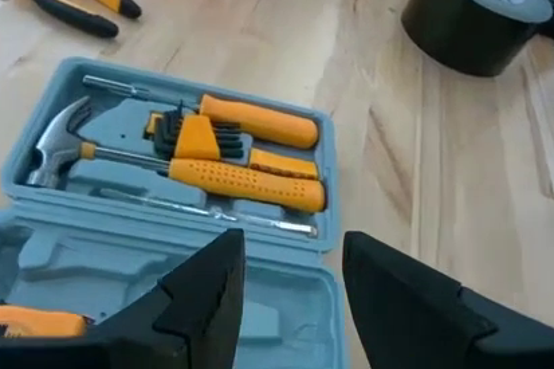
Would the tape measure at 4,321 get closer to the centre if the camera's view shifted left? Yes.
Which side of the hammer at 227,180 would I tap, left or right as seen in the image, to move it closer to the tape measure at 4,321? Right.
